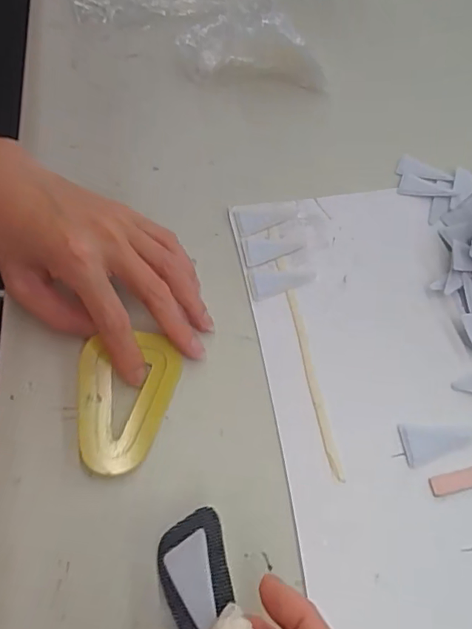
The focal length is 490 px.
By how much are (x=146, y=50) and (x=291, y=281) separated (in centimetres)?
30.4

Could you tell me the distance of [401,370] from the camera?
0.33 metres

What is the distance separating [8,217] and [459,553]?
0.33m

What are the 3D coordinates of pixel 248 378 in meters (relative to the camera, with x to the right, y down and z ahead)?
(0.009, 0.041, 0.334)

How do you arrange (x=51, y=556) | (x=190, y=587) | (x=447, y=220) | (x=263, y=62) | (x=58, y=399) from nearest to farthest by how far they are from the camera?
(x=190, y=587) < (x=51, y=556) < (x=58, y=399) < (x=447, y=220) < (x=263, y=62)

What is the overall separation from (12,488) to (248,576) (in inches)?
5.60

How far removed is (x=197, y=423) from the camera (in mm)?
324

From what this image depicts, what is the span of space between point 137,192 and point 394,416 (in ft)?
0.85

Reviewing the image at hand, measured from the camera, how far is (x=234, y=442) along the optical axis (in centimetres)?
32.0

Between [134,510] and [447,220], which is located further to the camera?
[447,220]

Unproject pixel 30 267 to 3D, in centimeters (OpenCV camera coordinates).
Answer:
(-12.5, -3.0, 30.9)

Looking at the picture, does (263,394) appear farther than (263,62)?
No

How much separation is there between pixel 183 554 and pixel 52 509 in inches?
3.36

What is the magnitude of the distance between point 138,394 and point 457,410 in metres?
0.21

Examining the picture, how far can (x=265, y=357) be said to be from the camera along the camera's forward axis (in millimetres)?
338

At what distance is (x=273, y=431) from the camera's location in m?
0.32

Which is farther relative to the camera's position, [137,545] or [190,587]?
[137,545]

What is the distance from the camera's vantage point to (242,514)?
11.88 inches

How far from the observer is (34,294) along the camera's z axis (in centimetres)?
31.6

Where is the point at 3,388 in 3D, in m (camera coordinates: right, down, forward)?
(-0.145, 0.044, 0.327)

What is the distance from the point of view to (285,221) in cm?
38.3

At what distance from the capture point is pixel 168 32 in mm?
489

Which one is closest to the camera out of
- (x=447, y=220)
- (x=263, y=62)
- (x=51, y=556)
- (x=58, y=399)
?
(x=51, y=556)
